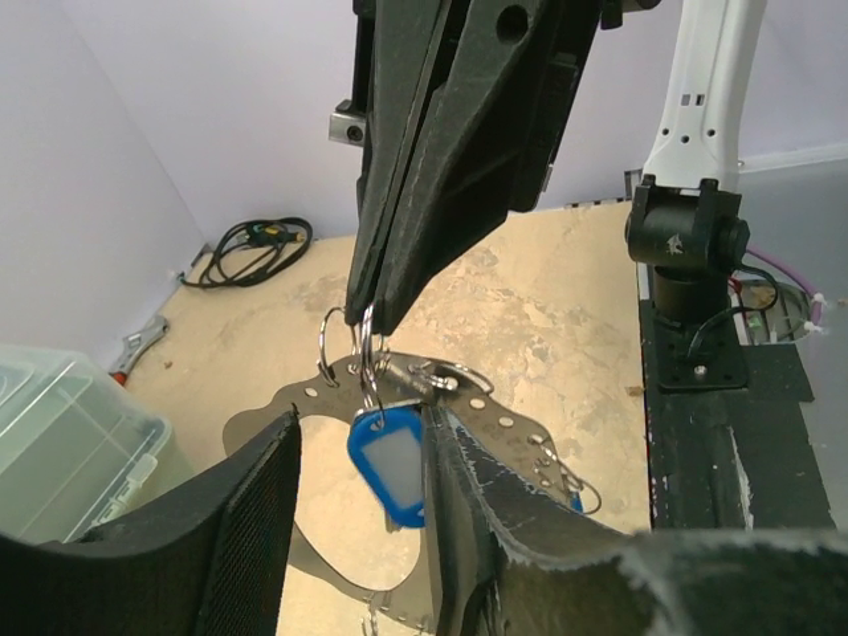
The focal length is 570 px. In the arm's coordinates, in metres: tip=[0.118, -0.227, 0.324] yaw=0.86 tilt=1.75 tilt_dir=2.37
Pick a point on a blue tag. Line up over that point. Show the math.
Blue tag: pixel (383, 443)
Spot straight below the gripper: (377, 434)
Offset right in the picture: about 0.001 m
Offset up in the picture: about -0.002 m
Picture right, in the arm's axes = (cos(yaw), sin(yaw)) = (cos(0.86), sin(0.86)) = (0.652, 0.758)
Picture up, in the arm's axes = (-sin(yaw), cos(yaw)) = (-0.758, 0.652)
Move = offset right * picture right + offset up * picture up = 0.001 * (0.652, 0.758) + (-0.002) * (-0.758, 0.652) = (0.002, -0.001) m
Goal = tip + move = (0.118, -0.227) + (0.002, -0.001) = (0.120, -0.228) m
Length of the move = sqrt(0.002^2 + (-0.001)^2) = 0.002 m
Lined up already (within 0.02 m)? 0.002 < 0.02, so yes
